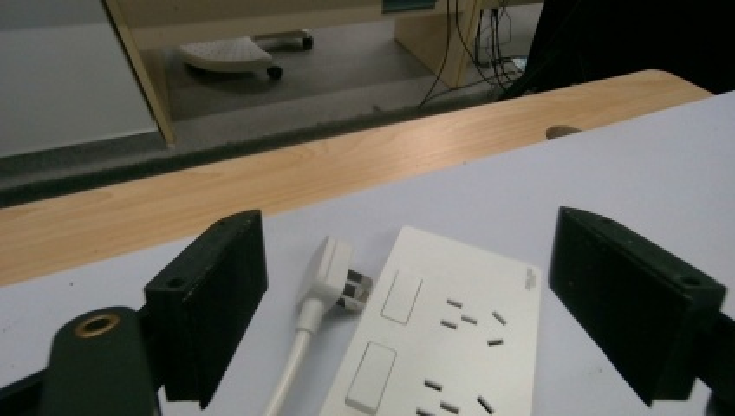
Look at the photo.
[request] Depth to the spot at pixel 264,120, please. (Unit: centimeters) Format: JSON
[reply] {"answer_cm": 141.3}
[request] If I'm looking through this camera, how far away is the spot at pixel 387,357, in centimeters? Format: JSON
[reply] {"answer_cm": 17.3}
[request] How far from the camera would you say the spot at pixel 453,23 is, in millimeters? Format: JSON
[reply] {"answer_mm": 1464}
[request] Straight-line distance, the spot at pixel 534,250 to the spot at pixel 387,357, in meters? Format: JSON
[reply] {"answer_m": 0.136}
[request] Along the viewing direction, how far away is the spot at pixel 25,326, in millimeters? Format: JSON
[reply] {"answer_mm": 200}
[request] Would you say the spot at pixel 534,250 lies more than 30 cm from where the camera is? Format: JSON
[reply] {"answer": false}
